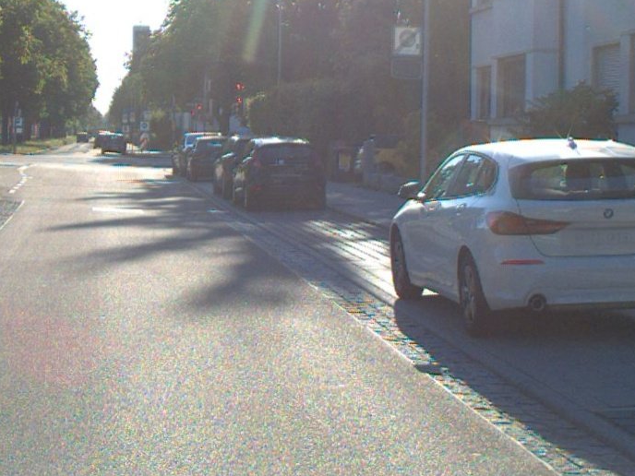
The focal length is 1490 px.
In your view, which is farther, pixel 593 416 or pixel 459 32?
pixel 459 32

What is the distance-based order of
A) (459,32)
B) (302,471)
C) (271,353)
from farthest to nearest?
(459,32) > (271,353) > (302,471)

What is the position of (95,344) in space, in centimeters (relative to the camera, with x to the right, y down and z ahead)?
(-154, 71, 1033)

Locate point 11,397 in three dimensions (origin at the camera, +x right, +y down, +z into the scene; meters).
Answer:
(-1.73, 0.86, 8.35)

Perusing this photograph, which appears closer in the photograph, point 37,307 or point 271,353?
point 271,353

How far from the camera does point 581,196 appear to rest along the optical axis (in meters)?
11.3

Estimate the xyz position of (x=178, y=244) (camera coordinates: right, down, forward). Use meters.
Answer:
(-1.82, 0.09, 19.57)

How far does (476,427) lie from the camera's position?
8.11 meters

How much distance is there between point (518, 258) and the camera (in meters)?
11.5

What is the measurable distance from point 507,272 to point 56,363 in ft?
12.0

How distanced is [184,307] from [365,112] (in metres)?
35.7

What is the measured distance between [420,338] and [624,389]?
2.62 meters

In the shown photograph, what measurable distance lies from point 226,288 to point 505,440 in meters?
6.80

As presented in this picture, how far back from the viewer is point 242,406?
8.28 m

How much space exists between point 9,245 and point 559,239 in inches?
355

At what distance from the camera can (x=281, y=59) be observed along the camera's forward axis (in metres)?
65.2

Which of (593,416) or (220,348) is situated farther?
(220,348)

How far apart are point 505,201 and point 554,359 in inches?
56.9

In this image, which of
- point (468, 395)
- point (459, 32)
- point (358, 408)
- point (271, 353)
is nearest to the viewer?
point (358, 408)

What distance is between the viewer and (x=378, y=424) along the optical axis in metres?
8.04

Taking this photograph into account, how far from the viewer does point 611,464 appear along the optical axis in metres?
7.42

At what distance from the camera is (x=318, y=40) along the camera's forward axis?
64.5m

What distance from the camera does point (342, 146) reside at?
150ft
